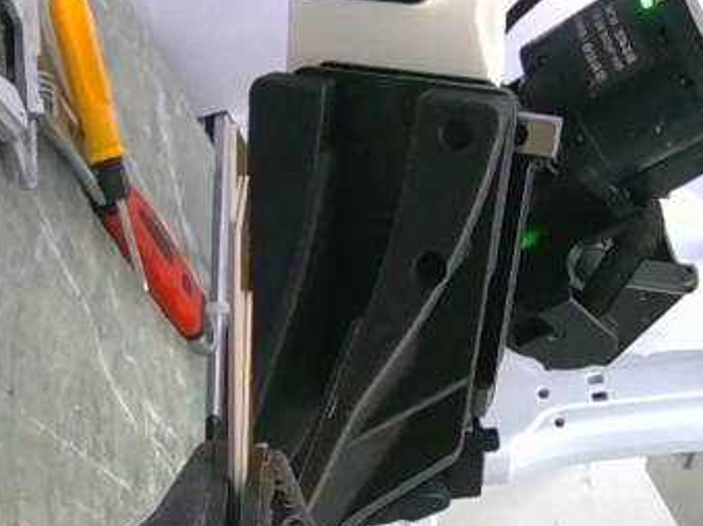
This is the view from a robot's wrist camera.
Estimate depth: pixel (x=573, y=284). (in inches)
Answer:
approx. 13 inches
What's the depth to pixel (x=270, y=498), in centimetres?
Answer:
approx. 11 centimetres
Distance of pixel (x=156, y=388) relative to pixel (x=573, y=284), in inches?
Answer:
approx. 9 inches
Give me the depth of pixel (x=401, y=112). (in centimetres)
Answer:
approx. 23 centimetres
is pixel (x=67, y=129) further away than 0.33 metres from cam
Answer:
yep
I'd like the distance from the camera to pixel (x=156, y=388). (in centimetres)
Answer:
approx. 46 centimetres
